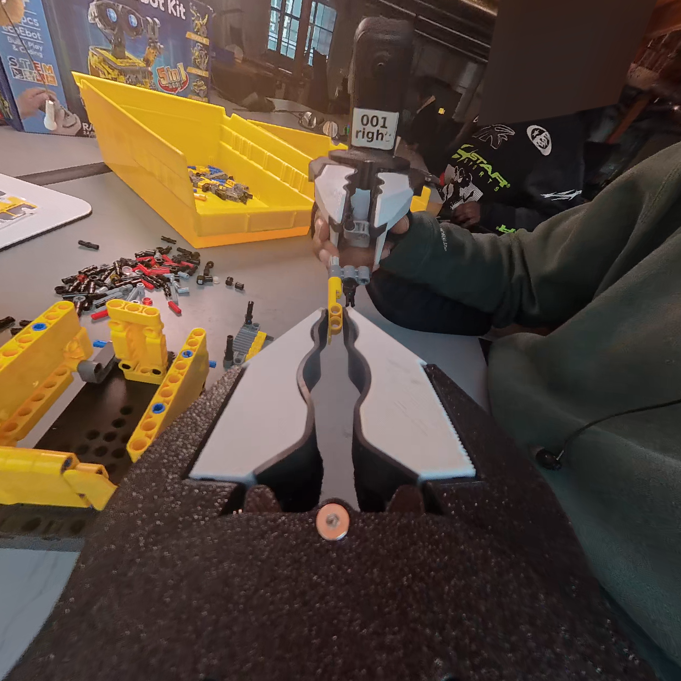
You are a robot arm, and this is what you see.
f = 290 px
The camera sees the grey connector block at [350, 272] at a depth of 0.158m.
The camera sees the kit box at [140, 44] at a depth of 0.473m.
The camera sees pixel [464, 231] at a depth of 0.354m.
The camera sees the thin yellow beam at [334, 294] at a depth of 0.152m.
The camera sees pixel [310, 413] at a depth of 0.079m.
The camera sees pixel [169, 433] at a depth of 0.073m.
